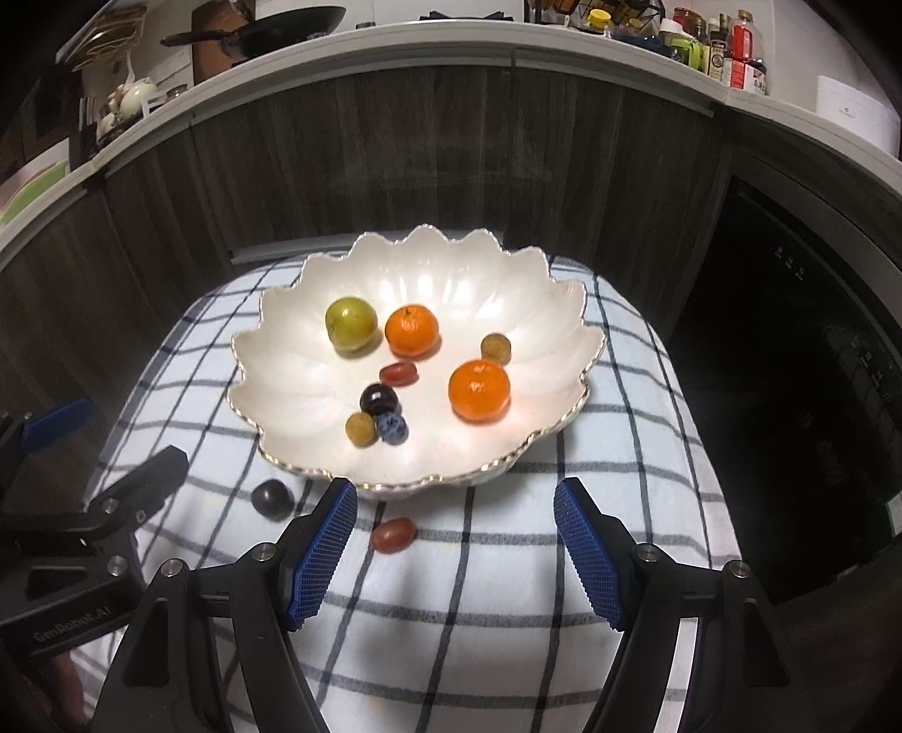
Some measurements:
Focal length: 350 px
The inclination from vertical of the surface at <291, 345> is 39 deg.
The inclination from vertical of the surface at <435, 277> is 43 deg.
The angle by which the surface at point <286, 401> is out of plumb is 44 deg.
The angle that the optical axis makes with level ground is 46 deg.
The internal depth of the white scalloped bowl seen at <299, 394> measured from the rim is 61 millimetres.
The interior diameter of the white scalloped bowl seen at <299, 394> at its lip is 273 millimetres.
